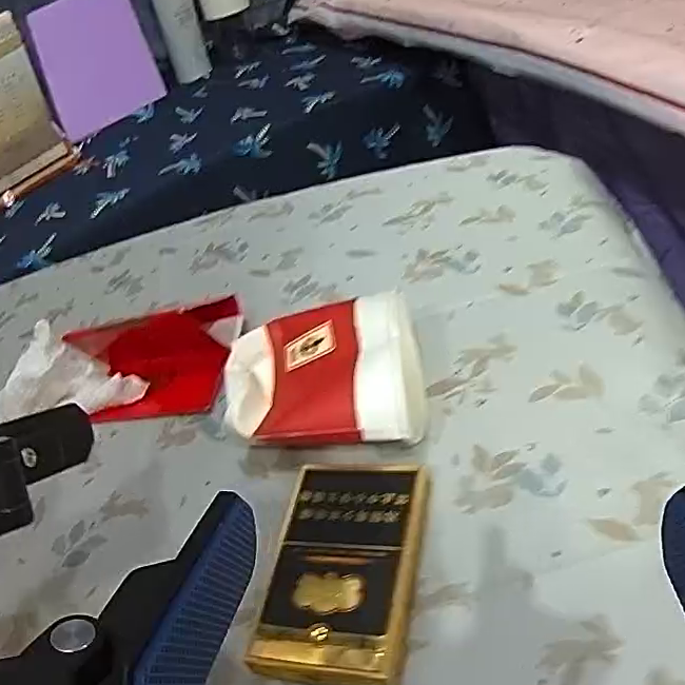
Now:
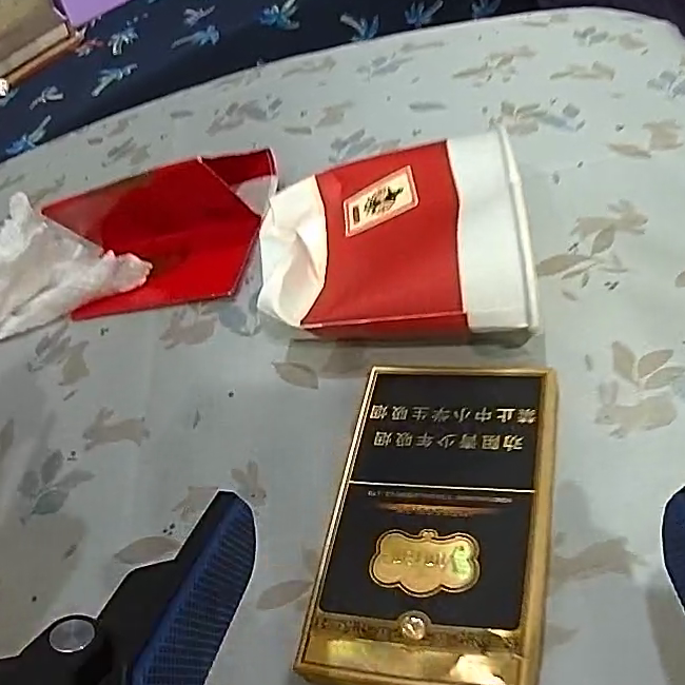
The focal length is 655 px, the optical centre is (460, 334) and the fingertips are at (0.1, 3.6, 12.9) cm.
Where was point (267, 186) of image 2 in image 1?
[234, 324]
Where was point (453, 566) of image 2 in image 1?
[346, 595]
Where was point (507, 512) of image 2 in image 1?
[383, 562]
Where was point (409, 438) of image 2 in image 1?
[324, 514]
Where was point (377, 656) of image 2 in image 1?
[295, 650]
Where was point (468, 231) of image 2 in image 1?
[364, 371]
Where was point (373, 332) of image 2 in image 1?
[303, 441]
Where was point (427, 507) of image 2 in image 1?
[332, 559]
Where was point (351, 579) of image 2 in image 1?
[281, 603]
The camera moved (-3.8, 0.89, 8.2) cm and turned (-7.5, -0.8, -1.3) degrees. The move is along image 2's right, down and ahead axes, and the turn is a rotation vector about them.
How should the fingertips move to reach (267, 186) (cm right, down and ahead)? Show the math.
In image 1: (234, 324)
Lens distortion: too large to triangulate
Estimated depth: about 27.1 cm
Right of the camera: about -8.4 cm
Down from the camera: about -6.4 cm
From the fingertips = (right, down, depth) - fingertips = (-8.4, -6.4, 27.1) - (0.1, 3.6, 12.9) = (-8.5, -10.0, 14.2) cm
Between the fingers? no
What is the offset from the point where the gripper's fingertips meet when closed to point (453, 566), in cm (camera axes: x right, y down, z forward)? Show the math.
In image 1: (346, 595)
Lens distortion: too large to triangulate
Estimated depth: about 14.6 cm
Right of the camera: about -0.2 cm
Down from the camera: about 5.4 cm
From the fingertips = (right, down, depth) - fingertips = (-0.2, 5.4, 14.6) - (0.1, 3.6, 12.9) = (-0.3, 1.8, 1.7) cm
Between the fingers? no
